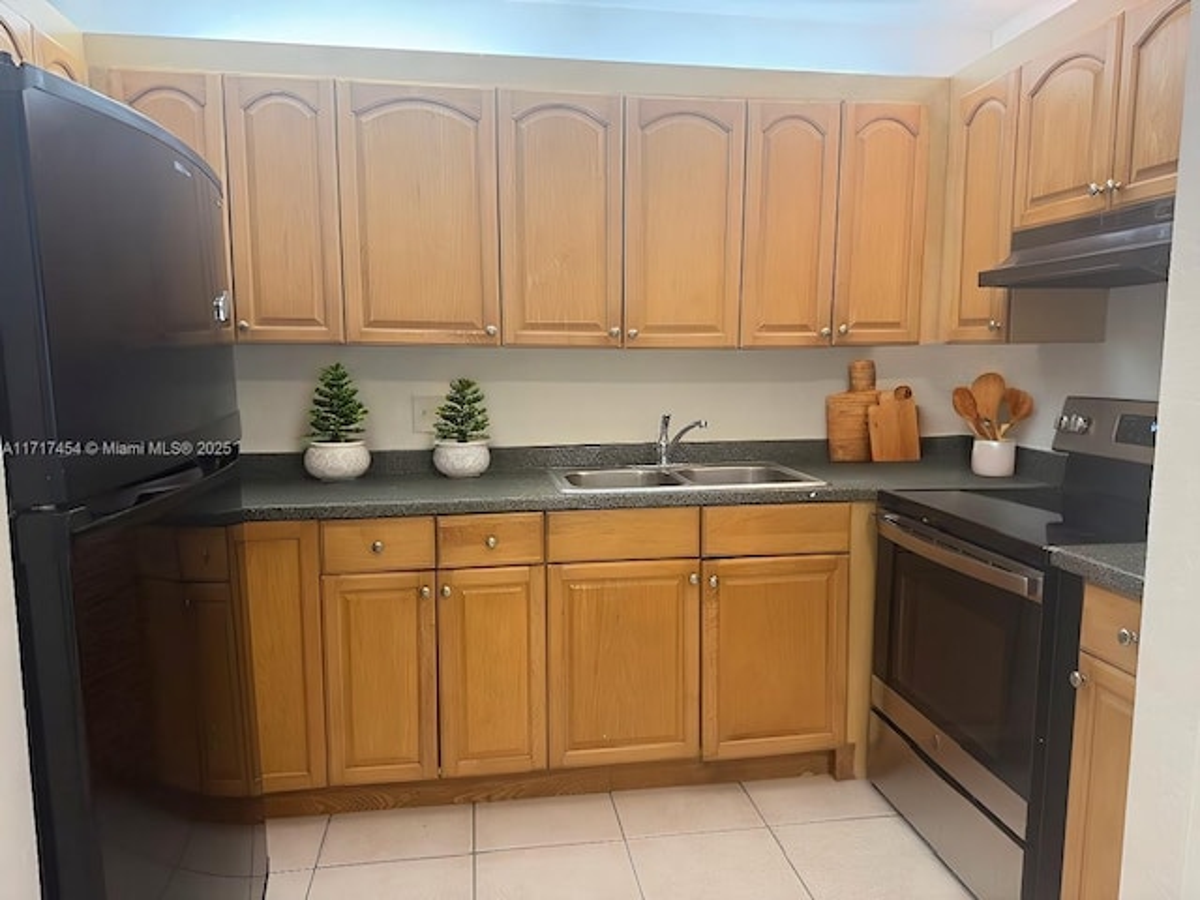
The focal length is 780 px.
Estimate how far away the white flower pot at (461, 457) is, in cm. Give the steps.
Endpoints: (432, 459), (491, 458)
Actual size: about 18.4 cm
Size in the image = sqrt((491 - 432)^2 + (459 - 458)^2) = 59 px
Depth = focal length * actual size / size in the image = 780 * 18.4 / 59 = 243.3 cm
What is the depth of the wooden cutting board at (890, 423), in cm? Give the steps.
Endpoints: (898, 385), (898, 462)
Actual size: about 26.5 cm
Size in the image = 462 - 385 = 77 px
Depth = focal length * actual size / size in the image = 780 * 26.5 / 77 = 268.4 cm
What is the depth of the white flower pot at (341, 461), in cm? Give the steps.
Endpoints: (302, 462), (371, 460)
Actual size: about 21.1 cm
Size in the image = sqrt((371 - 302)^2 + (462 - 460)^2) = 69 px
Depth = focal length * actual size / size in the image = 780 * 21.1 / 69 = 238.5 cm
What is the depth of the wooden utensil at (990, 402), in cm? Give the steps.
Endpoints: (980, 374), (993, 434)
Actual size: about 20.9 cm
Size in the image = sqrt((993 - 980)^2 + (434 - 374)^2) = 61 px
Depth = focal length * actual size / size in the image = 780 * 20.9 / 61 = 267.2 cm
